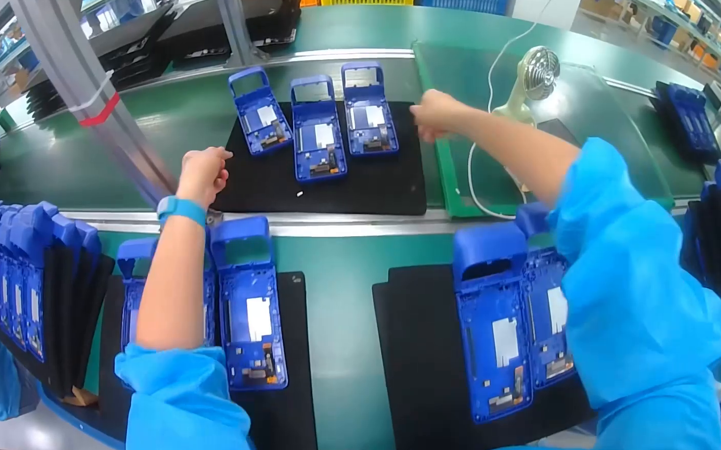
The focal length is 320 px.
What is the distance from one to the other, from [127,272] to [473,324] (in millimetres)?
494

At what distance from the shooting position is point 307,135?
52.4 centimetres

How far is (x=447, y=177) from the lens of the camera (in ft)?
1.571

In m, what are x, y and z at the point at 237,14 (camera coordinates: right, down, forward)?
(-0.272, -0.456, 0.537)

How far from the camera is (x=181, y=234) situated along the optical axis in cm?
28.5

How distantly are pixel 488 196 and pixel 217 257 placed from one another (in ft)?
1.345

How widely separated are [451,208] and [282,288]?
0.264 m

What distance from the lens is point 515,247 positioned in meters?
0.300

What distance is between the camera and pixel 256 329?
1.216 ft

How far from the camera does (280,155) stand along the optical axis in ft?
1.648

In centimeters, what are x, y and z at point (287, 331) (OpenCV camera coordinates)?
(-8.9, 13.3, 36.9)

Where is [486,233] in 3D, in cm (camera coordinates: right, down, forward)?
(13.0, 1.0, 30.8)

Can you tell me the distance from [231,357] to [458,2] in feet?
5.684

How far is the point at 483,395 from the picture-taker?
298 millimetres

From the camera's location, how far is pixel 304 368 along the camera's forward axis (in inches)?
13.83

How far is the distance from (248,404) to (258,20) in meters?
0.786

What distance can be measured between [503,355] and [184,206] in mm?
390

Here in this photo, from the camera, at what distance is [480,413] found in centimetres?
29.3
